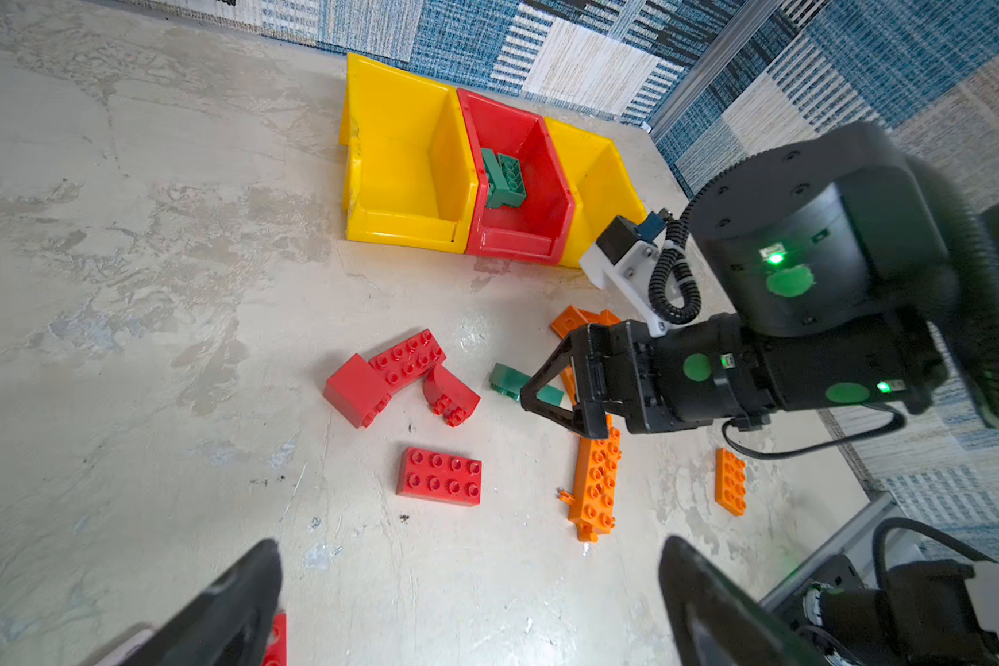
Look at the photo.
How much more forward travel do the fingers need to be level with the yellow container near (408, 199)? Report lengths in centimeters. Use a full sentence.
Depth-wise, along the approach, the yellow container near (408, 199) lies in front of the fingers by 39.5 centimeters.
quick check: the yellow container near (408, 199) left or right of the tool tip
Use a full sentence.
The lateral correction needed for the yellow container near (408, 199) is to the left.
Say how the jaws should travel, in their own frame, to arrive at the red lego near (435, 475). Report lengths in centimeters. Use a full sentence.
Using the gripper's own axes, the move from the fingertips to the red lego near (435, 475) is 2.3 centimeters to the left, 13.9 centimeters down and 16.0 centimeters forward.
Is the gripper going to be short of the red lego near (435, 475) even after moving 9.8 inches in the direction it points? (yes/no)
No
